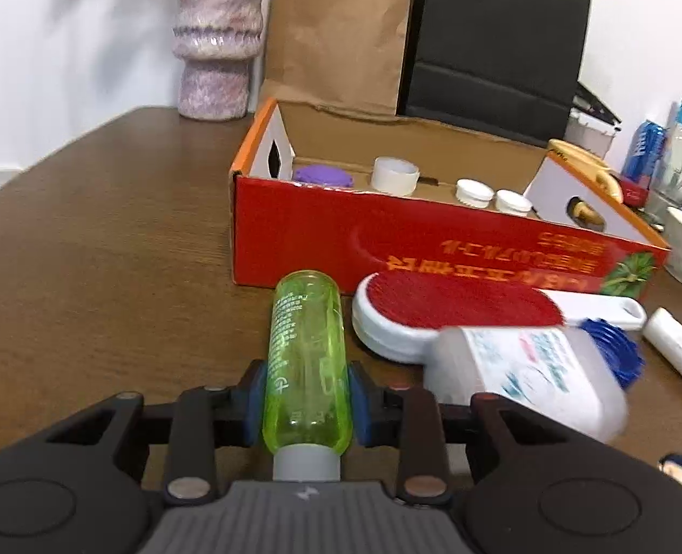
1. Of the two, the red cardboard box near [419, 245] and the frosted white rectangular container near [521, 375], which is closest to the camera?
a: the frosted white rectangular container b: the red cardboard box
a
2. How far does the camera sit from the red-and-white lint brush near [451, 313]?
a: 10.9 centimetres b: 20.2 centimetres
b
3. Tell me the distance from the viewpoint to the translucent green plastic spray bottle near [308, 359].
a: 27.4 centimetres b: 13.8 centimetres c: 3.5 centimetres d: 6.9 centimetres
b
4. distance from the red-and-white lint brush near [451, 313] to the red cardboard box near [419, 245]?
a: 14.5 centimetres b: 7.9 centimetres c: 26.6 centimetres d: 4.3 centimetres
d
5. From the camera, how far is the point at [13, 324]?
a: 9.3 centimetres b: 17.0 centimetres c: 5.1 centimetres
b
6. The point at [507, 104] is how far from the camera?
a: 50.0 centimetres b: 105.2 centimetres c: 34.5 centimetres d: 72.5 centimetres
a
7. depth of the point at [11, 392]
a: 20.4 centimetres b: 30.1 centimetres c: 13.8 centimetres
c
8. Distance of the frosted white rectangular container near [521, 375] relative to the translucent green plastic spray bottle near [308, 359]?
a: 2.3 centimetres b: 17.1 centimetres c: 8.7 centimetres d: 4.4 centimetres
c
